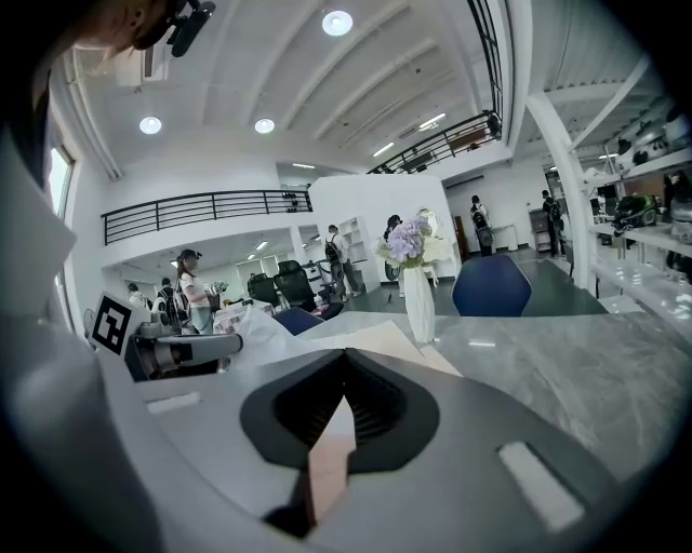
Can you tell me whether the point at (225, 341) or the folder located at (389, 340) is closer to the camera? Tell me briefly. Going with the point at (225, 341).
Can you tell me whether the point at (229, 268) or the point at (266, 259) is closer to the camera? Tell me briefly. Going with the point at (229, 268).
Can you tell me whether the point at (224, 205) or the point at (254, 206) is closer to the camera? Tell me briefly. Going with the point at (224, 205).
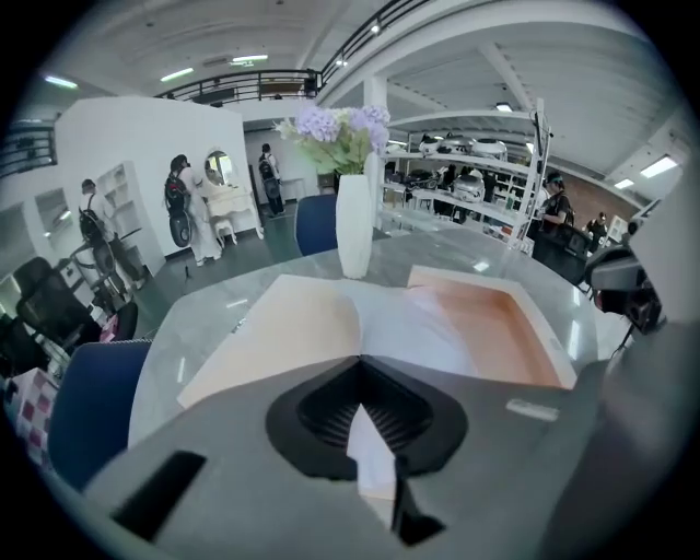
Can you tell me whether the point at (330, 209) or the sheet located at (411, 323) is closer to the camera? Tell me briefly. Going with the sheet located at (411, 323).
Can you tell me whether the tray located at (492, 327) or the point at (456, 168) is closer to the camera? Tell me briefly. Going with the tray located at (492, 327).
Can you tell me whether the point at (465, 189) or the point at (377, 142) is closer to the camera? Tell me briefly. Going with the point at (377, 142).
